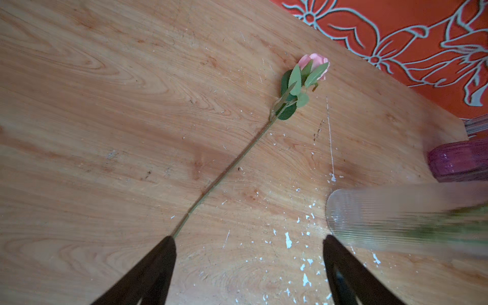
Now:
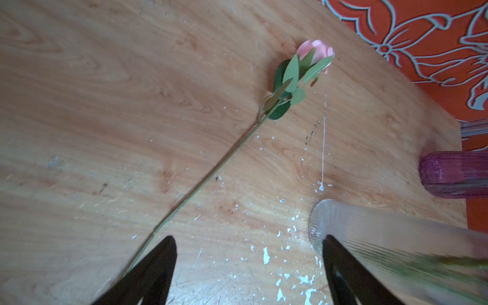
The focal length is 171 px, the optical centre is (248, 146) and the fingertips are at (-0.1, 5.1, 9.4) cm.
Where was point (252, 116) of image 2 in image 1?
[265, 118]
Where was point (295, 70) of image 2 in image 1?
[298, 78]
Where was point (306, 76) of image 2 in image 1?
[307, 81]
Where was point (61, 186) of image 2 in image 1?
[116, 173]
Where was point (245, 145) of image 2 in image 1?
[260, 140]
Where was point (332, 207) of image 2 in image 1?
[346, 195]
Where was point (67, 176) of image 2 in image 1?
[121, 165]
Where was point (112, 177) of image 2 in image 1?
[155, 166]
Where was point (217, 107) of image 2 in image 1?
[235, 111]
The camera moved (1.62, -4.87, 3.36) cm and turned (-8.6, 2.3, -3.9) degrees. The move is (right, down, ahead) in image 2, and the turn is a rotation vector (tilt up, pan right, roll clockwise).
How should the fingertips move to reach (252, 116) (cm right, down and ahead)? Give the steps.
Match in image 1: (265, 118)
Lens distortion: small
Without the rotation = (265, 118) rotated by (8.6, -2.3, 3.9) degrees = (261, 92)
Parallax in y = 92 - 116 = -24 px
Pixels from centre = 92 - 146 = -54 px
Depth = (focal length * move down - pixels from centre * move ahead) / parallax = (171 * (-4.87) - (-54) * 3.36) / (-24) = (-832.77 - (-181.44)) / (-24) = -651.33 / (-24) = 27.1 cm
Right of the camera ≈ 0.7 cm
Down from the camera ≈ -4.5 cm
Offset = (right, down, depth) - fingertips = (0.7, -4.5, 27.1) - (-0.1, 5.1, 9.4) = (0.8, -9.6, 17.7) cm
Would closing now pinch that exact spot? no
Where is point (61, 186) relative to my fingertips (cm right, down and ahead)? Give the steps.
Match in image 1: (116, 173)
Lens distortion: small
Without the rotation = (116, 173) rotated by (8.6, -2.3, 3.9) degrees = (105, 138)
Parallax in y = 138 - 186 = -48 px
Pixels from centre = 138 - 146 = -8 px
Depth = (focal length * move down - pixels from centre * move ahead) / parallax = (171 * (-4.87) - (-8) * 3.36) / (-48) = (-832.77 - (-26.88)) / (-48) = -805.89 / (-48) = 16.8 cm
Right of the camera ≈ -18.4 cm
Down from the camera ≈ 3.7 cm
Offset = (right, down, depth) - fingertips = (-18.4, 3.7, 16.8) - (-0.1, 5.1, 9.4) = (-18.3, -1.4, 7.4) cm
Would closing now pinch that exact spot? no
